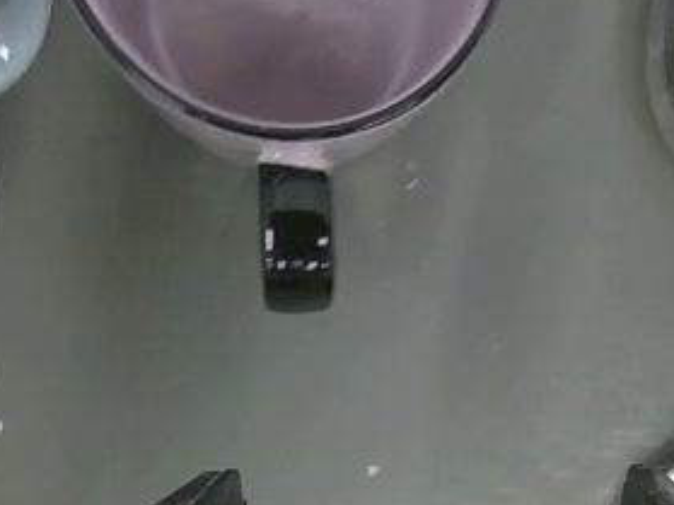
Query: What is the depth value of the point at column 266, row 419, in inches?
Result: 10.7 in.
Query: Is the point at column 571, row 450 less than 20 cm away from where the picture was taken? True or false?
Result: False.
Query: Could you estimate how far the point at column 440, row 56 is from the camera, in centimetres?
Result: 19.1 cm.
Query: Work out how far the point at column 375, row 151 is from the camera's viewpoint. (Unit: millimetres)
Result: 276 mm.
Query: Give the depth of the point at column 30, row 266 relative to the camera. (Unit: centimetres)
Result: 26.9 cm.
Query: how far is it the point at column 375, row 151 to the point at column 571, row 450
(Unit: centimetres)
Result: 10.6 cm.
